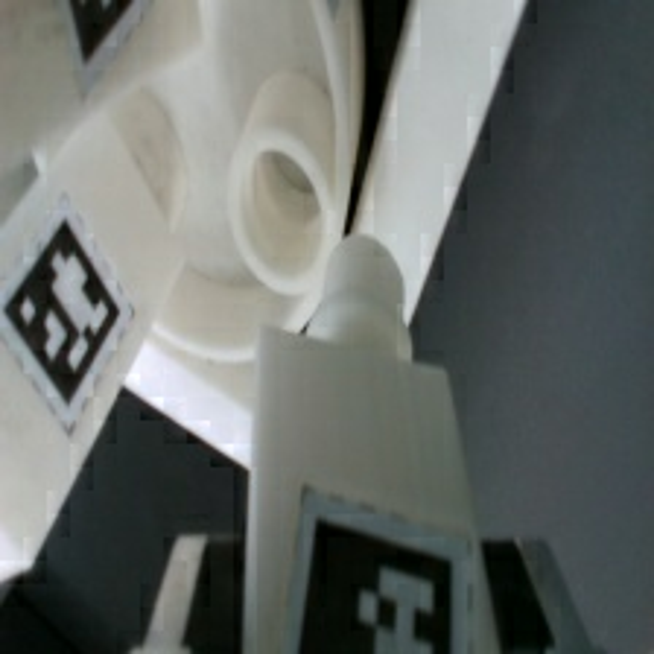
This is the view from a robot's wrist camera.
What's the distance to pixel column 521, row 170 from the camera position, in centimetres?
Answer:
About 14.6 centimetres
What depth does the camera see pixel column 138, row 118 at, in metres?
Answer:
About 0.147 metres
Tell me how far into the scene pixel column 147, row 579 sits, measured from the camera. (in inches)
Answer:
About 12.2 inches
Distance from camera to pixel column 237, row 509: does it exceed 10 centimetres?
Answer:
Yes
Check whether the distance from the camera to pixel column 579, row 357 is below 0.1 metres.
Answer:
No
